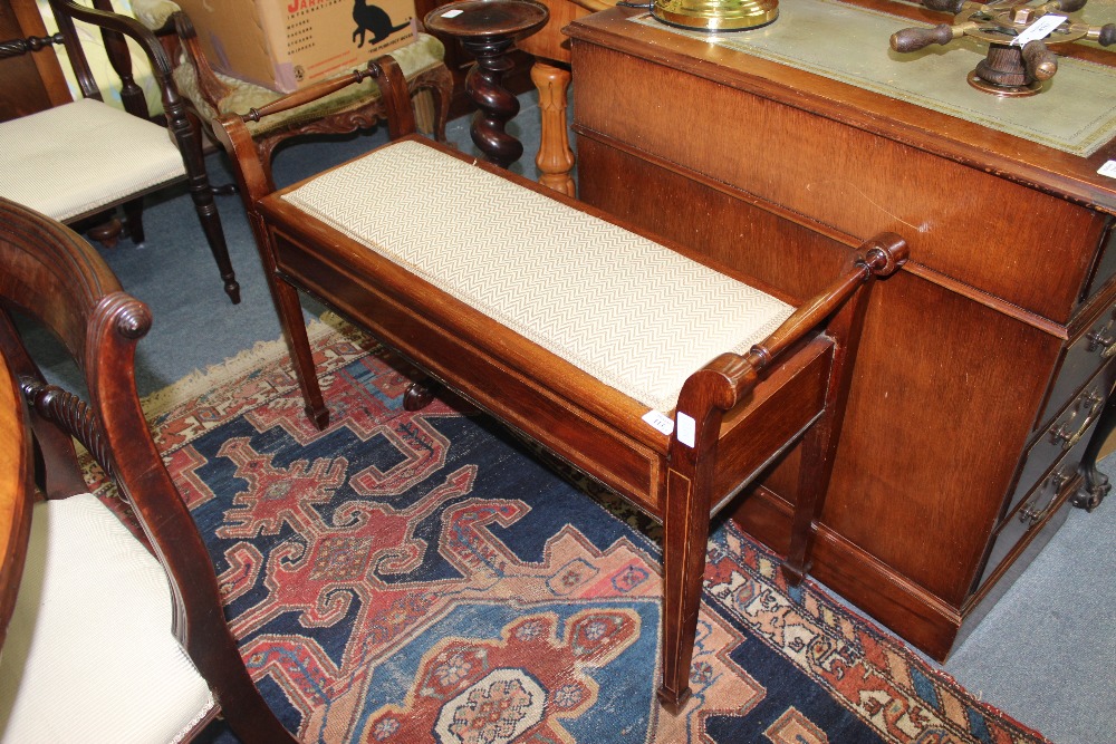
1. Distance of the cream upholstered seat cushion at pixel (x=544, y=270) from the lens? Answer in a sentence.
I'd estimate 2.34 m.
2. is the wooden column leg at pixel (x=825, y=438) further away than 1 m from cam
Yes.
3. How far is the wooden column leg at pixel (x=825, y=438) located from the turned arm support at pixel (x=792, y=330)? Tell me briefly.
Somewhere around 0.41 m.
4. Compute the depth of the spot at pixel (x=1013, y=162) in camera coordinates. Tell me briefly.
Depth: 1.99 m.
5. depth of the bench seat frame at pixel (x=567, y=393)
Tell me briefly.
Roughly 2.13 m.
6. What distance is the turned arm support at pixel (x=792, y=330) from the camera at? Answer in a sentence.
The camera is 2.00 m from the turned arm support at pixel (x=792, y=330).
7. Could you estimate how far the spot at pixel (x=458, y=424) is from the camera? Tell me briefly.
3.06 m from the camera.
